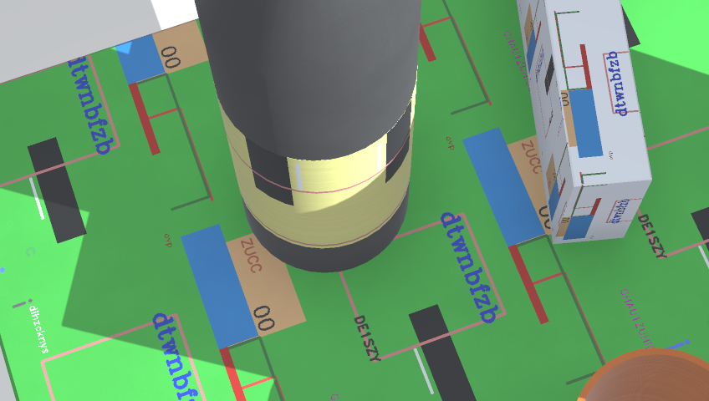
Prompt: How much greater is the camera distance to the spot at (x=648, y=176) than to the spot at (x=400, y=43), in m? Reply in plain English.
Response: I'd say 0.133 metres.

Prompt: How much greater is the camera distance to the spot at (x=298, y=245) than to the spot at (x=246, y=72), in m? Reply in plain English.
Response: I'd say 0.174 metres.

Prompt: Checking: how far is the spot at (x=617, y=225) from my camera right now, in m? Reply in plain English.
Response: About 0.736 metres.

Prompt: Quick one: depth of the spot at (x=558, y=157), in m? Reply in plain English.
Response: Maybe 0.714 metres.

